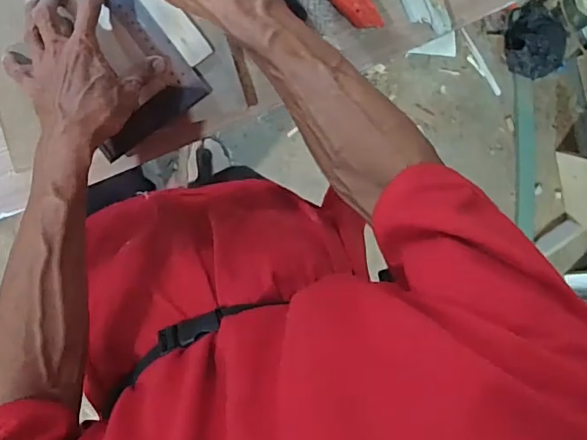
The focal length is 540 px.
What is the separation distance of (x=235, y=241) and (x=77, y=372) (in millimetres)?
180

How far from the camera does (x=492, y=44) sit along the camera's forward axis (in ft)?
4.553

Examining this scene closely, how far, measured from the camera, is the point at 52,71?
39.4 cm

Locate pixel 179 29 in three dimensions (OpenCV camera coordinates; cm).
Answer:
(-10.1, -17.6, 46.5)

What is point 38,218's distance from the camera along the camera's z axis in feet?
1.193

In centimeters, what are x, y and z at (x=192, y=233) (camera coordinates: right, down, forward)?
(-9.1, 1.2, 48.5)

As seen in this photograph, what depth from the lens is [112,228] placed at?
0.576 metres

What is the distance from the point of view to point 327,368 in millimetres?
273

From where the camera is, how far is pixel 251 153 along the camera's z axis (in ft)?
4.321

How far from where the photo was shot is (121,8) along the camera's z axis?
448 mm

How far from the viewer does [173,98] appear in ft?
1.562

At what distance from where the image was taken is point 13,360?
0.332 meters

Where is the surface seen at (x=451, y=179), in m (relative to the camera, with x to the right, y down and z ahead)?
(0.106, -0.022, 0.345)
